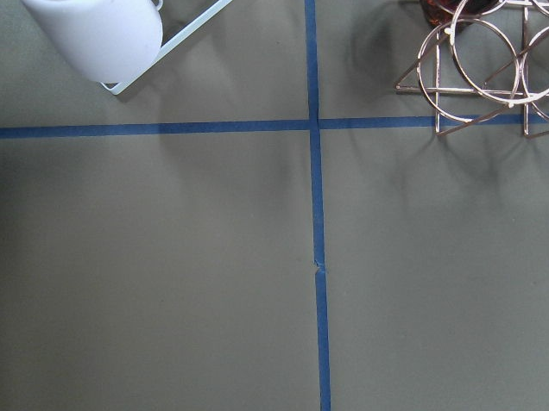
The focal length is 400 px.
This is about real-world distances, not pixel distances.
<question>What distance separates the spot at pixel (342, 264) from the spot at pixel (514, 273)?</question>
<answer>About 16.8cm</answer>
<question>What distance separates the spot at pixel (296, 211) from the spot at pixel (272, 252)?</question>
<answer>About 4.4cm</answer>
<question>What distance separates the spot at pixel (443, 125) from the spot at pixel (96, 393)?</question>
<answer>About 41.1cm</answer>
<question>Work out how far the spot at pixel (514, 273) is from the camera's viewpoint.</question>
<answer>About 38.4cm</answer>
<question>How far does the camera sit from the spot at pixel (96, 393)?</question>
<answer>About 36.7cm</answer>
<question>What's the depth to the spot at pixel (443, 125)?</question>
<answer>About 38.5cm</answer>
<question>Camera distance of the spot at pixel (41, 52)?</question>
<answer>About 37.1cm</answer>
